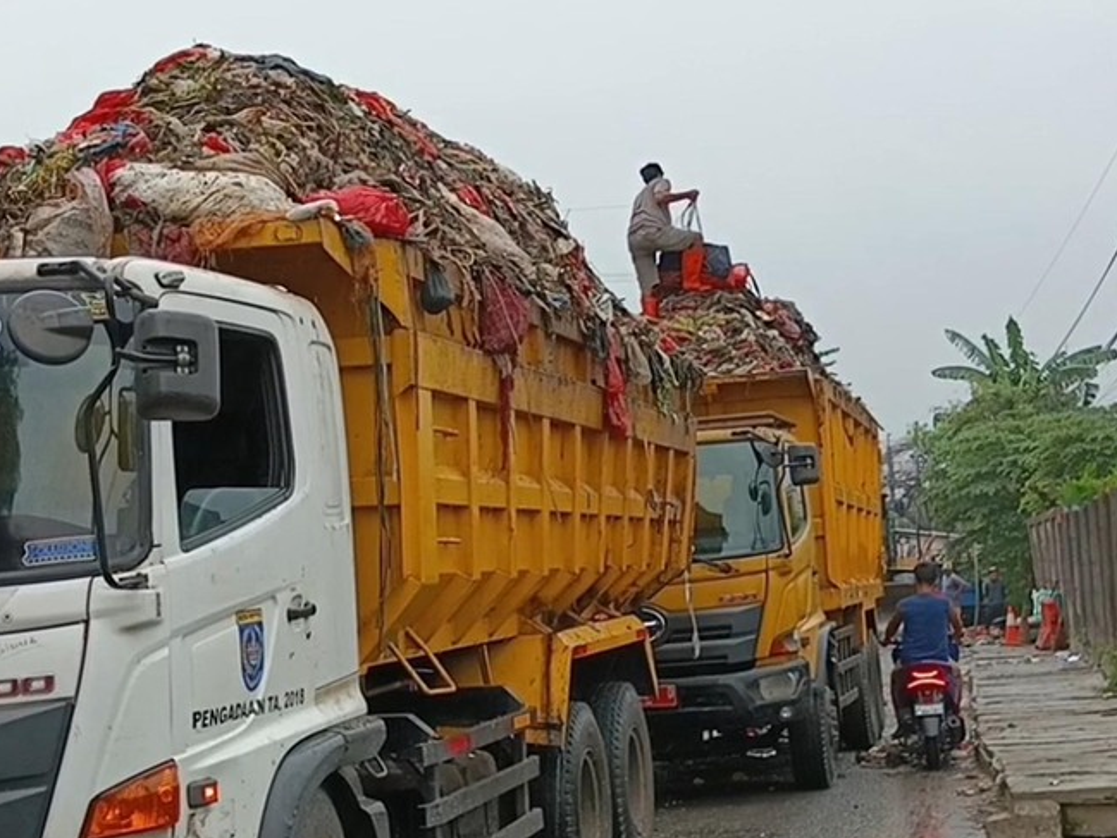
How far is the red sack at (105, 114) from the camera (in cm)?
689.1
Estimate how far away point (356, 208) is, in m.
6.078
